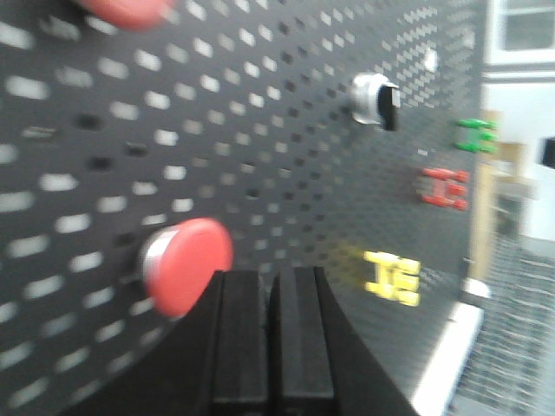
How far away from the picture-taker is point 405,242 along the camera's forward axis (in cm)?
45.9

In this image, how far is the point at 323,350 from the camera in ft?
0.260

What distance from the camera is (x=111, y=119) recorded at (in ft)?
0.523

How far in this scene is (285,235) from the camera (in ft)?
0.864

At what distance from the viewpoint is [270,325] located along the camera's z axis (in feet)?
0.297

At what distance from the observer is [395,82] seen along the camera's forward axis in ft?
1.240

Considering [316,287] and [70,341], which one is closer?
[316,287]

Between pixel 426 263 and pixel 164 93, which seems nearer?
pixel 164 93

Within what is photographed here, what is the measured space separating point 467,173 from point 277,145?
515 mm

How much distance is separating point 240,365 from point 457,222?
0.645 metres

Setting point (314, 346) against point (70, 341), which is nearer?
point (314, 346)

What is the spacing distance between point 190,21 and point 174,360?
0.151 m

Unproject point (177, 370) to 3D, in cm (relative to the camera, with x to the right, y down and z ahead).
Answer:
(-1.4, 2.9, 6.8)

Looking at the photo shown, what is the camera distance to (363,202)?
0.355 meters

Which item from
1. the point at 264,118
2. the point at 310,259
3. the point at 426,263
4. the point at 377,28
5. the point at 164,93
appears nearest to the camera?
the point at 164,93

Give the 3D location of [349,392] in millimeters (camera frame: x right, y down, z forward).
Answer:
(13, 31, 67)

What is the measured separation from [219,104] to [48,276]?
10.3 centimetres

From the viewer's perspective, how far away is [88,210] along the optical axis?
0.516 ft

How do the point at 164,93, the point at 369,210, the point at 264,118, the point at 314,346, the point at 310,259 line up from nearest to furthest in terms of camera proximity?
1. the point at 314,346
2. the point at 164,93
3. the point at 264,118
4. the point at 310,259
5. the point at 369,210

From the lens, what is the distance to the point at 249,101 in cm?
21.9

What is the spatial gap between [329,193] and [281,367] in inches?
9.24

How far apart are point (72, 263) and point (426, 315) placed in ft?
1.696

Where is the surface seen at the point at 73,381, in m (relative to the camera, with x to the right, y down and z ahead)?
(-0.073, 0.072, 0.162)
